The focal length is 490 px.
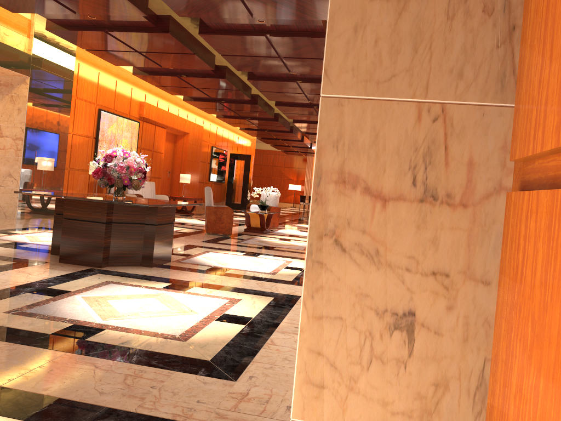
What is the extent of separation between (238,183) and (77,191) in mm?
13230

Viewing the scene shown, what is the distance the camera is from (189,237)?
354 inches

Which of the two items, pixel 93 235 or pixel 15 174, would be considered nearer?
pixel 93 235

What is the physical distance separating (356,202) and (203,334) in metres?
2.67

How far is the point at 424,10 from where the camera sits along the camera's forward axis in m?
0.86

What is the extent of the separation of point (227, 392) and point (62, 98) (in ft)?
31.1

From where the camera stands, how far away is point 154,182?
47.1 ft

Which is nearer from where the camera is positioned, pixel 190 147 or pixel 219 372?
pixel 219 372

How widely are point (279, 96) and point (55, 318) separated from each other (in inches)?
356

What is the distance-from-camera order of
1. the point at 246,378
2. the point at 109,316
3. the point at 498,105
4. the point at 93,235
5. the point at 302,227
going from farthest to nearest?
the point at 302,227 > the point at 93,235 > the point at 109,316 > the point at 246,378 > the point at 498,105

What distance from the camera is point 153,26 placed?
296 inches

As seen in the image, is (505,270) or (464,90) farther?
(464,90)

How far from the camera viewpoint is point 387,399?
859 mm

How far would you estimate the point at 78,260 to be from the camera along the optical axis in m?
5.31

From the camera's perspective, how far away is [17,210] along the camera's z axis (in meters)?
9.28

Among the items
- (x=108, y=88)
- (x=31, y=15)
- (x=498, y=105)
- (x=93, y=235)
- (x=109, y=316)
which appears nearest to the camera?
(x=498, y=105)

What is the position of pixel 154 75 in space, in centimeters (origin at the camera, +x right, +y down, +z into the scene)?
(-277, -253, 1069)

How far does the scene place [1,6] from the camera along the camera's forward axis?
22.8 feet

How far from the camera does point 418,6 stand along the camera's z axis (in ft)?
2.82

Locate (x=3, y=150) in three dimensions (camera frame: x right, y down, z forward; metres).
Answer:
(-5.34, -0.78, 9.35)

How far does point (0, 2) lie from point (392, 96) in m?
7.64

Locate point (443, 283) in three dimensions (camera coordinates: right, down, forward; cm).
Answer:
(28, 16, 84)

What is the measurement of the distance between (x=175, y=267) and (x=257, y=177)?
27702 mm
